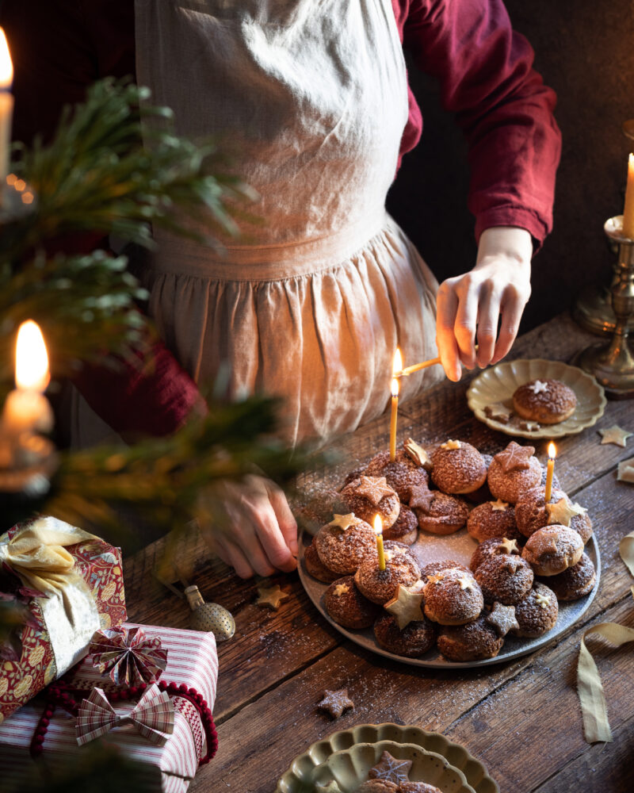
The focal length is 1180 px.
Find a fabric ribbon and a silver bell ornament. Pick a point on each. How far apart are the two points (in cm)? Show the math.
Fabric ribbon: pixel (139, 716), depth ≈ 103.1 cm
Silver bell ornament: pixel (209, 615), depth ≈ 118.9 cm
Offset across the image ≈ 7.5 cm
Depth offset = 118.9 - 103.1 = 15.8 cm
Distance = √(offset across the image² + depth offset²) = √(7.5² + 15.8²) = 17.5 cm
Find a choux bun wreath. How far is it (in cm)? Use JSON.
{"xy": [448, 581], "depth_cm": 115.3}
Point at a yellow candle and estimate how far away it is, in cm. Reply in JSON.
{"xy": [395, 402], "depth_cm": 129.1}
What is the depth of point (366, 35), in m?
1.309
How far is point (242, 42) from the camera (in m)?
1.186
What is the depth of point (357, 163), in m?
1.309
